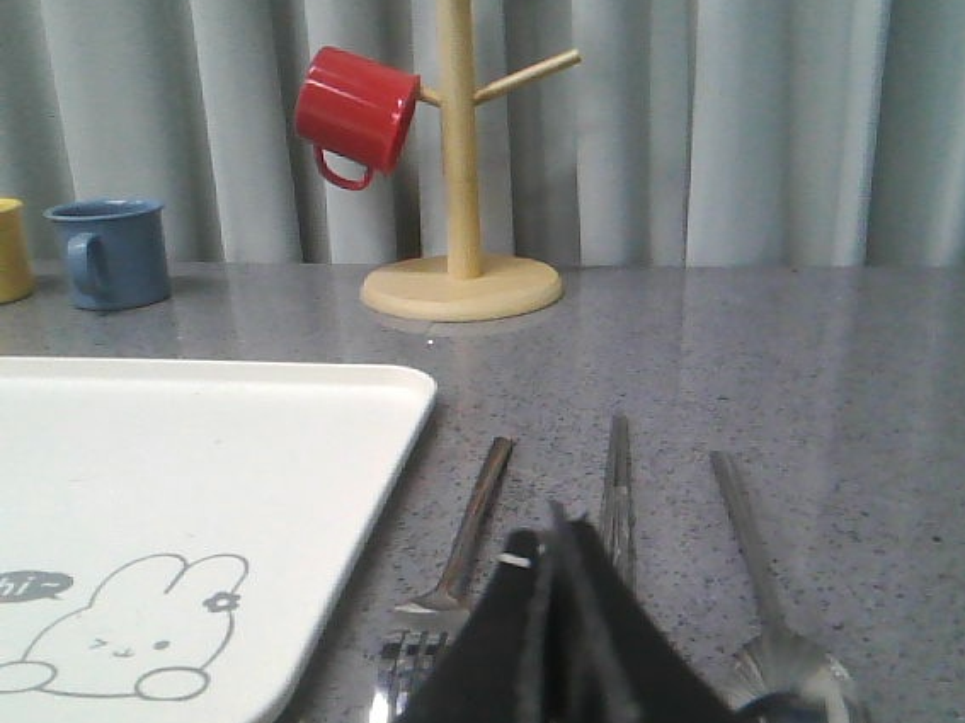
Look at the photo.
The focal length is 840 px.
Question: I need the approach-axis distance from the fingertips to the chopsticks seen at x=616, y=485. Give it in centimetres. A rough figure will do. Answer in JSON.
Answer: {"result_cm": 21}

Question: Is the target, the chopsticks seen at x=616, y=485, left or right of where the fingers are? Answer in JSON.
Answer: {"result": "right"}

